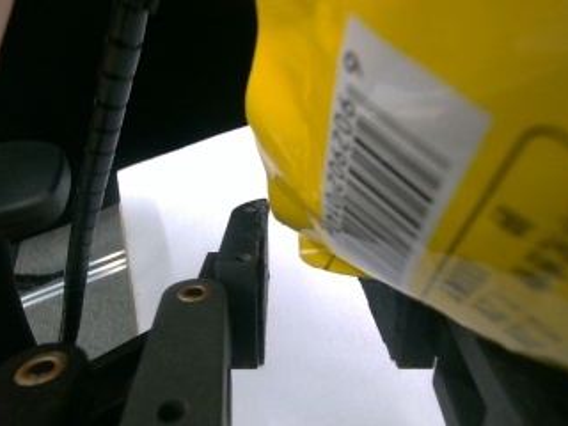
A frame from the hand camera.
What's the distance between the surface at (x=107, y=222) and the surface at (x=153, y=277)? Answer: 120.3 centimeters.
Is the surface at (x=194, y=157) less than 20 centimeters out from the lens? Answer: No.
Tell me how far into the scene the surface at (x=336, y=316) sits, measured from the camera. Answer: 22.6 centimeters.
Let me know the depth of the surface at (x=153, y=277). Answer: 26.8 centimeters.
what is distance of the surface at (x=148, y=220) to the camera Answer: 31.1 centimeters.
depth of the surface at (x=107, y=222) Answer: 134.9 centimeters.
